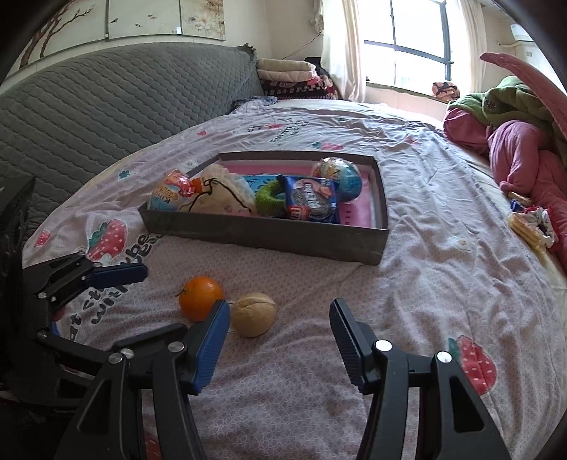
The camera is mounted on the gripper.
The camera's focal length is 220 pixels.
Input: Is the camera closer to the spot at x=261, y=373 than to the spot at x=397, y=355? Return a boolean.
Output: false
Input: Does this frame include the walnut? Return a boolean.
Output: true
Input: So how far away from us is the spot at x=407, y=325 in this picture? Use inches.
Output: 5.2 inches
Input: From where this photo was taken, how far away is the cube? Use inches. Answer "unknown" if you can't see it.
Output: unknown
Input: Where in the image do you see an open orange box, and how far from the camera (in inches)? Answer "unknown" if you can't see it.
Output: unknown
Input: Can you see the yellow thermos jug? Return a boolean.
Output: false
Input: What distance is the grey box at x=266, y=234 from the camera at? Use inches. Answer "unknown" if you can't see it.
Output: 7.9 inches
